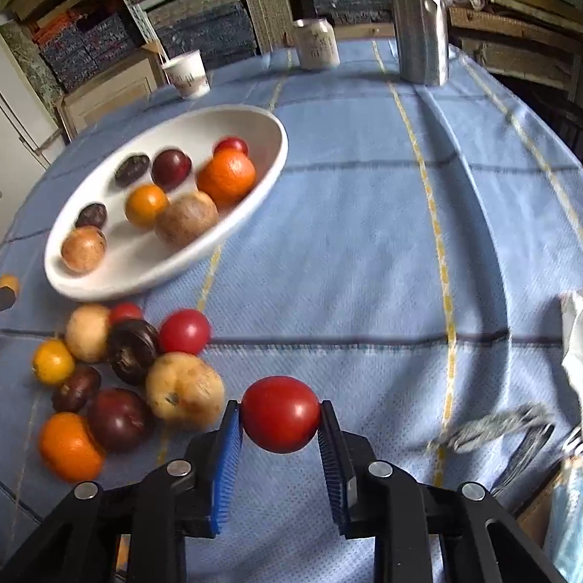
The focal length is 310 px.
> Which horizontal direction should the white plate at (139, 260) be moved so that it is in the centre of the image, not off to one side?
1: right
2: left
1: right
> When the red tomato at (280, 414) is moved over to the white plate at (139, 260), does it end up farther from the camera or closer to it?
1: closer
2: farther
2: farther
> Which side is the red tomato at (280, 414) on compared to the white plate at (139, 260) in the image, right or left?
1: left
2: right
2: right
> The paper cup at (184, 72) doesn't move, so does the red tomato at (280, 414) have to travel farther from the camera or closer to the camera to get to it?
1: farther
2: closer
1: farther
